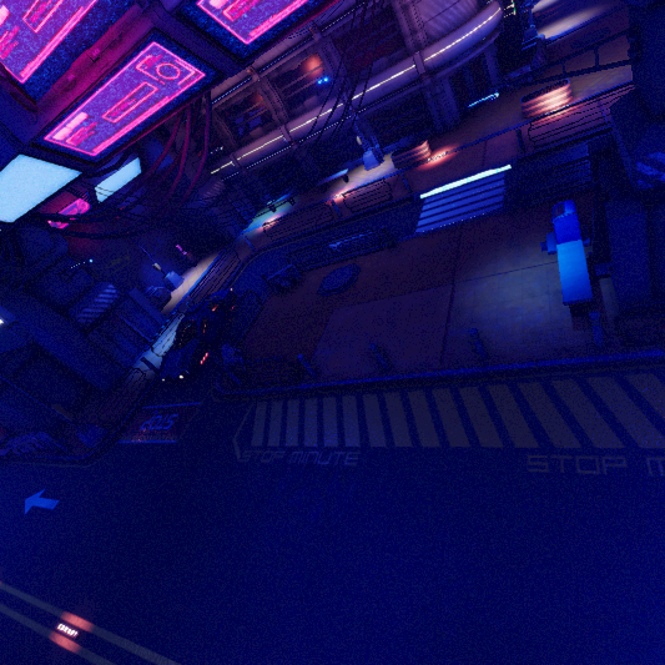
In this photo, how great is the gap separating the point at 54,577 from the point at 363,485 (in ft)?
36.9

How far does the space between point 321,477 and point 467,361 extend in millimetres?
5046

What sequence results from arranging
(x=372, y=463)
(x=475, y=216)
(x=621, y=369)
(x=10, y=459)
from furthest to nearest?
(x=10, y=459), (x=475, y=216), (x=372, y=463), (x=621, y=369)

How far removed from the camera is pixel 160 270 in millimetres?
28324

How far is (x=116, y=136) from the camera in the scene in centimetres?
884

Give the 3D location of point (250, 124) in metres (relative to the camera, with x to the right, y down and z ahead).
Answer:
(-5.90, -15.11, 28.97)

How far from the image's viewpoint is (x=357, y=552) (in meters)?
8.84

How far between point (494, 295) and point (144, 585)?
1301cm

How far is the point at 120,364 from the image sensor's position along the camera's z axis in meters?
22.1

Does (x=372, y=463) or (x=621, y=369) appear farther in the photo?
(x=372, y=463)

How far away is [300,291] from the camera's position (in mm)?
18888

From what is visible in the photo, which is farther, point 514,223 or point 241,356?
point 241,356

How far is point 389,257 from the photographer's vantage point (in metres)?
16.9

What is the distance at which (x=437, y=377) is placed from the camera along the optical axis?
11.0 meters

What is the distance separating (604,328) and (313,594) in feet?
29.6

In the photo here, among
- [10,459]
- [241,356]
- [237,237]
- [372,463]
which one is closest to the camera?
[372,463]

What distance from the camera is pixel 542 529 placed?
7.33 metres

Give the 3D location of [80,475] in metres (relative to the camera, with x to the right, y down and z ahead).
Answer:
(-10.55, 6.02, 17.28)

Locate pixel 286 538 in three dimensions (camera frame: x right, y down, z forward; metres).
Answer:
(-1.12, 5.10, 10.01)

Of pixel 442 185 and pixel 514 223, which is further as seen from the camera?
pixel 442 185

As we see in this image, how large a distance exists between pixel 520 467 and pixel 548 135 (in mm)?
16079

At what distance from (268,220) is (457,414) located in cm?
2376

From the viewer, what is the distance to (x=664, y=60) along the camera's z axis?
21.7ft
